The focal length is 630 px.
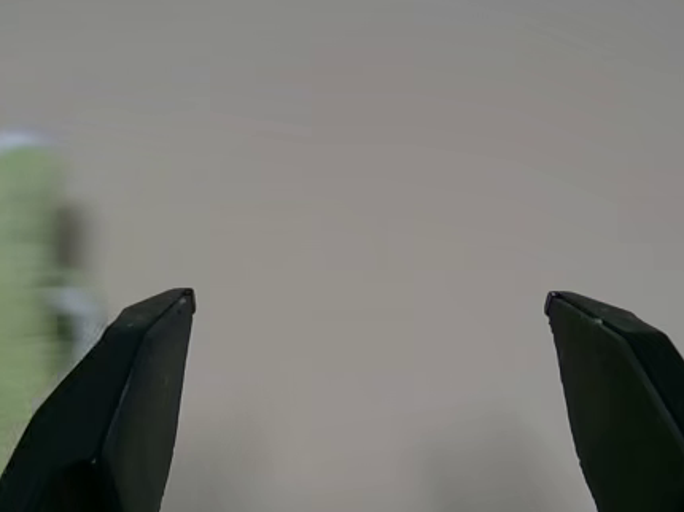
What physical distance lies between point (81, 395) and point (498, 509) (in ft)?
0.43

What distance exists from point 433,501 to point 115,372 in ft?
0.39

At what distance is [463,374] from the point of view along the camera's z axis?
0.21 m

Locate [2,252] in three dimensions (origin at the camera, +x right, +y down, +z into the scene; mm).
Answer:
(-103, -1, 185)

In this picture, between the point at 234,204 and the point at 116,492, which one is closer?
the point at 116,492

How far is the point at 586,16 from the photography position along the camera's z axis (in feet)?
1.49

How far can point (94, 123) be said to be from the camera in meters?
0.34

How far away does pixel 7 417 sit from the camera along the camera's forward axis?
0.15 m

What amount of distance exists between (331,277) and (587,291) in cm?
9.7

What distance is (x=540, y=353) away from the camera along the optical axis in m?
0.22

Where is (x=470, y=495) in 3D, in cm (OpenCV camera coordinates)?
(3.6, 6.8, 17.9)

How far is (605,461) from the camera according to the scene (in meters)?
0.10

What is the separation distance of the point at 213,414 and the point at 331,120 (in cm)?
19.3

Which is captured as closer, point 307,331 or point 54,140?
point 307,331

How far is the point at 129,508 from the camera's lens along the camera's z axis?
0.08 m

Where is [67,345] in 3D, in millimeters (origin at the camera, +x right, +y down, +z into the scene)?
(-86, 28, 192)

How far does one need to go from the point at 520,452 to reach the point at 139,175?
212mm

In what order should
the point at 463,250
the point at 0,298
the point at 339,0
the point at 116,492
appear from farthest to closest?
1. the point at 339,0
2. the point at 463,250
3. the point at 0,298
4. the point at 116,492

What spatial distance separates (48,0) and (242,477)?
1.528 ft

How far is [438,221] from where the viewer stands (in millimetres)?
273

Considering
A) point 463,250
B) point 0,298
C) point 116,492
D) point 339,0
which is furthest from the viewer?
point 339,0

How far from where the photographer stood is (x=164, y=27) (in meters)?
0.45
